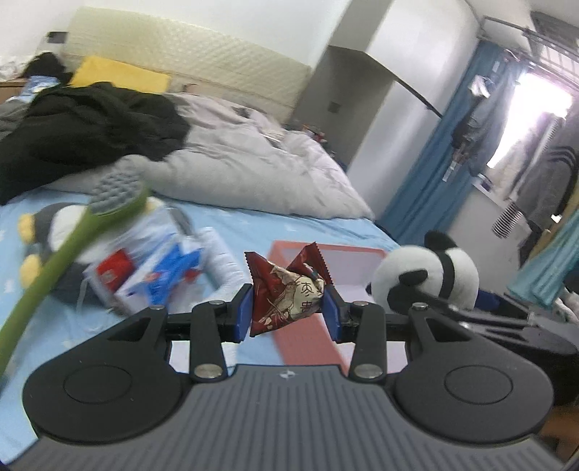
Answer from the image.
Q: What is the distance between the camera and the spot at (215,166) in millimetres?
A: 697
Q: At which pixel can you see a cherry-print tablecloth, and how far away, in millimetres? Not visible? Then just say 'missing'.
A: missing
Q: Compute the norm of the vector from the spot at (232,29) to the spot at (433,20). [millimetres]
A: 1523
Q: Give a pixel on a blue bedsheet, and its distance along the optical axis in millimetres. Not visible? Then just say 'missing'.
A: (253,225), 718mm
